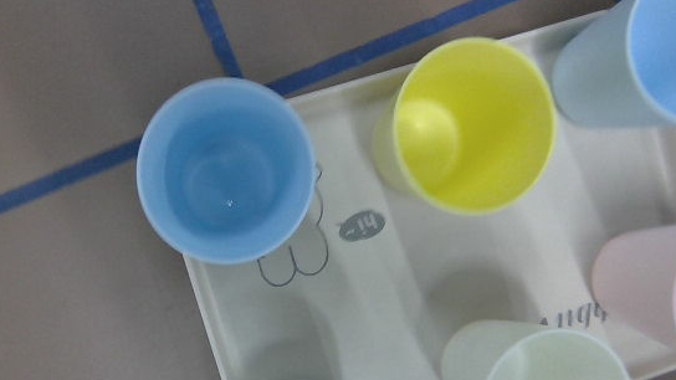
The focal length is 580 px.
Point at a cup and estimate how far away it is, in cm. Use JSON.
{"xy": [228, 175], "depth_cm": 31.9}
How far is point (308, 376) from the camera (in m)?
0.34
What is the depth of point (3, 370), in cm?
32.3
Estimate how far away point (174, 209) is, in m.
0.28
